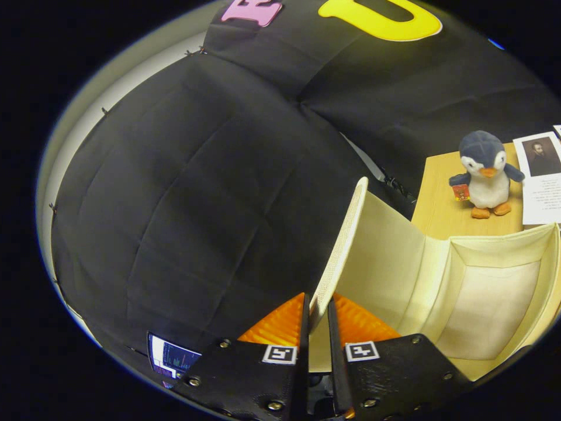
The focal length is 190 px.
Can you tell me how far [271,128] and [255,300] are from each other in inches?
32.67

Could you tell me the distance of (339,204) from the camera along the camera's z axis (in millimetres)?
866

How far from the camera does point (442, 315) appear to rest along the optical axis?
199 mm

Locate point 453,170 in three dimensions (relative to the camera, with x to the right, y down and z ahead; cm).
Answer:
(56.5, -16.8, 43.3)

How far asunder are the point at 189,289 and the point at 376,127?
108.5cm

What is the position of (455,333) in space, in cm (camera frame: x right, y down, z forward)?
(32.5, 28.2, 17.1)

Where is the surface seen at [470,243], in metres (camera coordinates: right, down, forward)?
(0.289, 0.057, 0.182)

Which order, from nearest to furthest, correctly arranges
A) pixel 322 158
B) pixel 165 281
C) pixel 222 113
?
pixel 165 281
pixel 222 113
pixel 322 158

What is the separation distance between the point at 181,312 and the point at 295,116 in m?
1.081

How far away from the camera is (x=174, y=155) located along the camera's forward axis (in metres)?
0.640

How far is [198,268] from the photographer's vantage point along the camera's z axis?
0.651m

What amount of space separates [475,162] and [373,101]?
0.534 m

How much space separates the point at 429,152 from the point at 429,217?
395mm

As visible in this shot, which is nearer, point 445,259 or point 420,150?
point 445,259

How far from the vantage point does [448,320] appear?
0.687ft

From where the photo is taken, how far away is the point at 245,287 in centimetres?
70.9

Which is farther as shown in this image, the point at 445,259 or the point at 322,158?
the point at 322,158

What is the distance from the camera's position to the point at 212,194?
2.274ft

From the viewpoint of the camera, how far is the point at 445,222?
1.248ft

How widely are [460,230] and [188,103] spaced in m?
1.098

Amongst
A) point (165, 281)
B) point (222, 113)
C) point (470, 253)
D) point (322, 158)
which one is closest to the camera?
point (470, 253)

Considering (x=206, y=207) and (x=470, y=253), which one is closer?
(x=470, y=253)

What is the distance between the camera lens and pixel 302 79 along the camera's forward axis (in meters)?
0.644
